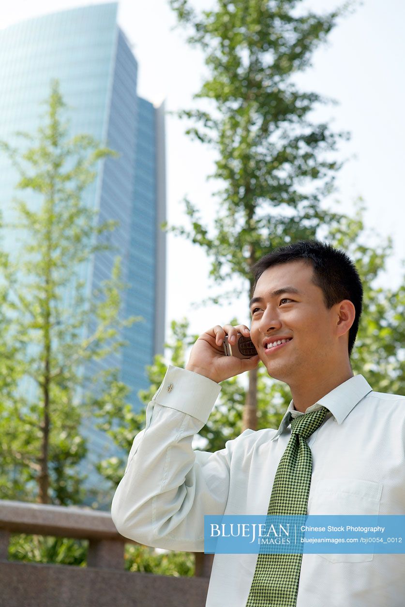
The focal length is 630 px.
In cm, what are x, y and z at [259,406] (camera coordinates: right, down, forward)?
(66, 119, 729)

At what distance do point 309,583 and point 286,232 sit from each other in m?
4.41

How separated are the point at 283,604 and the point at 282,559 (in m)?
0.12

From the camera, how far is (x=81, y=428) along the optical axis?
9.20 metres

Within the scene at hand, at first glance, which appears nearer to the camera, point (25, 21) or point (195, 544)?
point (195, 544)

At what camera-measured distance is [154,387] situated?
22.5 feet

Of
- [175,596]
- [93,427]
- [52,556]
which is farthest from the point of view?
[93,427]

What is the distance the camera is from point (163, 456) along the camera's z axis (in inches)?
67.9

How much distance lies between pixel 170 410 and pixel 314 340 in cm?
46

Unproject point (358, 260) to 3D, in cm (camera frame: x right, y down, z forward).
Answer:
(198, -54, 796)

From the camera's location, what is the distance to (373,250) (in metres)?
8.19

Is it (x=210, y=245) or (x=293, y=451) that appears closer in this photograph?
(x=293, y=451)

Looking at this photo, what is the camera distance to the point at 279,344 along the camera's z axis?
5.97ft

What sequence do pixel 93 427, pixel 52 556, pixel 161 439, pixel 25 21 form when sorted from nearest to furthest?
pixel 161 439 → pixel 52 556 → pixel 93 427 → pixel 25 21

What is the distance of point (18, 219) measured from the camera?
8.29 metres

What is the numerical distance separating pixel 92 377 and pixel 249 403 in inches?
161

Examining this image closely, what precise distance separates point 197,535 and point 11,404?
6.75 m

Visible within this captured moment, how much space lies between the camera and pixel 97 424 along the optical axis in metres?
7.29

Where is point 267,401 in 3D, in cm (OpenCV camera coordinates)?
(75, 113, 726)

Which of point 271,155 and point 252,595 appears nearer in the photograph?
point 252,595

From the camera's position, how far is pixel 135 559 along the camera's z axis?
6.05 meters

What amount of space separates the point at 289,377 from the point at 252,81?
508cm

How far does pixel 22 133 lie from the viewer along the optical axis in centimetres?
885
